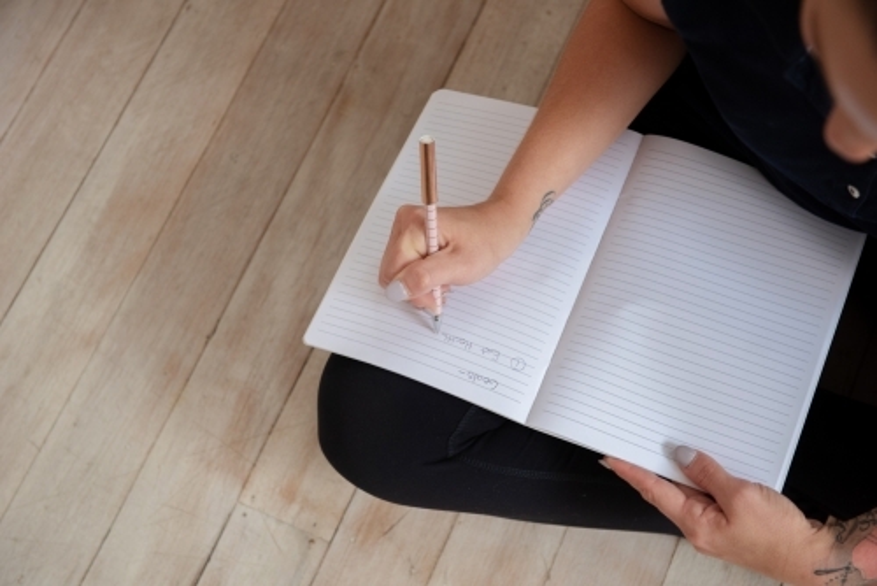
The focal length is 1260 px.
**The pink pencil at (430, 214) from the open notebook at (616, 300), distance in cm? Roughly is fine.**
About 17 centimetres

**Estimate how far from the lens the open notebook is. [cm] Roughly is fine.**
About 93 centimetres

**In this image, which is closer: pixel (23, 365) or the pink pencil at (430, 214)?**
The pink pencil at (430, 214)

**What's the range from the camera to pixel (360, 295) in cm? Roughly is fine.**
About 96 centimetres

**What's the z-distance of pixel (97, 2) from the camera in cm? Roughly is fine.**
About 131 centimetres

